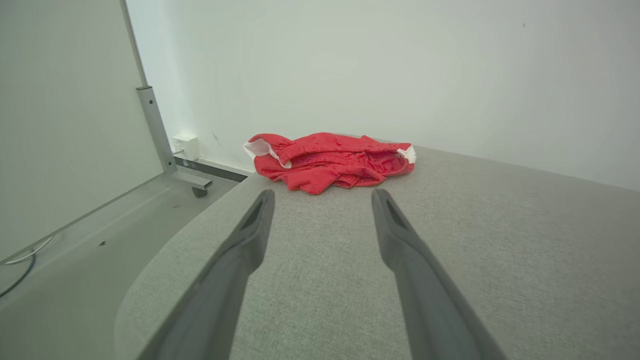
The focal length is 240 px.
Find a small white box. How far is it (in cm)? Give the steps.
Location: (185, 143)
Edges: (183, 134), (188, 160)
Size in the image = √((188 − 183)² + (160 − 134)²) = 26 px
Actual size ≈ 10.1 cm
Depth = focal length × actual size / size in the image = 240 × 10.1 / 26 = 93.2 cm
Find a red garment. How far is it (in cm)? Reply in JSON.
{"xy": [314, 161], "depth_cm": 35.6}
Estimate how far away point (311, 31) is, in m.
0.619
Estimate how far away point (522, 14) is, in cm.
46.2
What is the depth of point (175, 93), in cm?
87.1
